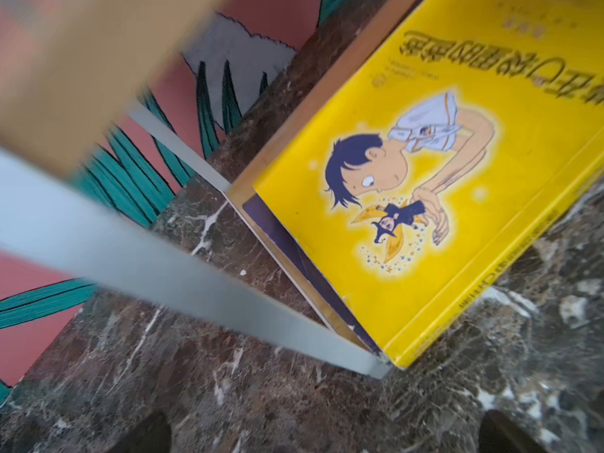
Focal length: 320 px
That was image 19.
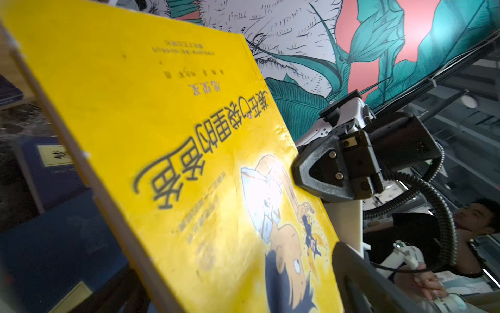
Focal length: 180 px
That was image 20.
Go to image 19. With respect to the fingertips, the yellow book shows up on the right side of the frame.
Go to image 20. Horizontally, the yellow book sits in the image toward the left.
